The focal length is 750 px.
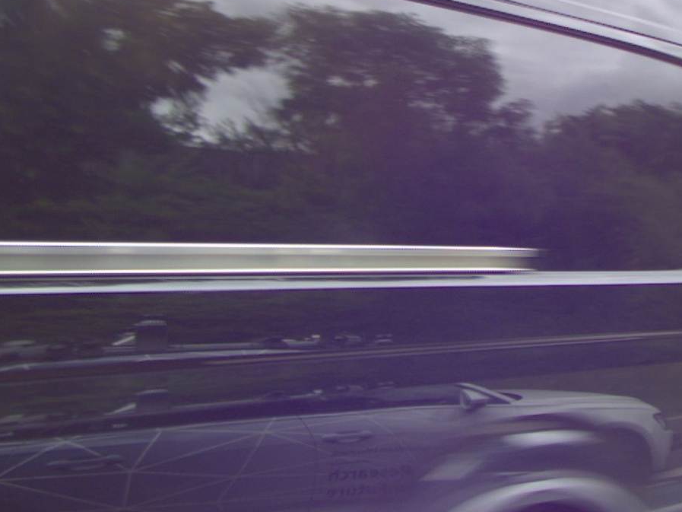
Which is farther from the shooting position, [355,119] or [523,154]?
[523,154]

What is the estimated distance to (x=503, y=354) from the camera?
1947mm

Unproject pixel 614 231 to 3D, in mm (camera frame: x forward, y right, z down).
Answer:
(2111, 806, -73)

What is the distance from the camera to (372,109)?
1.89 meters

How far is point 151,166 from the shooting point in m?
1.71

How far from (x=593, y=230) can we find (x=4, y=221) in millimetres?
1429

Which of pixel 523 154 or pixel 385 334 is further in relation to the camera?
pixel 523 154

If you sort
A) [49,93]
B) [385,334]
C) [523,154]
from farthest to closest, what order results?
[523,154]
[385,334]
[49,93]

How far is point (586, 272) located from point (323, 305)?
0.78m

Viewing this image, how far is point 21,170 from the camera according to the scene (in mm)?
1634

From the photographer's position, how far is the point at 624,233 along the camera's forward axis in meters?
2.08

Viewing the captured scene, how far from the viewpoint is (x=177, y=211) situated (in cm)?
166

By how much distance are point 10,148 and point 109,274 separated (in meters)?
0.29

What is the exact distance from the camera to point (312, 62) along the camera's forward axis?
5.83 ft

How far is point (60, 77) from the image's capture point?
171cm

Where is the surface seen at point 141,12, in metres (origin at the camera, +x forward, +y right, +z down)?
(1.82, -0.43, -0.52)

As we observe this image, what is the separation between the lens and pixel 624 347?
6.90 ft

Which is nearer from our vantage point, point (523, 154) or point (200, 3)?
point (200, 3)

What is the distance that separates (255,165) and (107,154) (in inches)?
11.6

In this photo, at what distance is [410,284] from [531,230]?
1.21ft

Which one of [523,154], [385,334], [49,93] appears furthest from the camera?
[523,154]

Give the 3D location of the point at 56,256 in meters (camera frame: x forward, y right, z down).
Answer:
(1.68, -0.56, 0.00)

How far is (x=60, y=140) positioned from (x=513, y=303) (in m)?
1.13
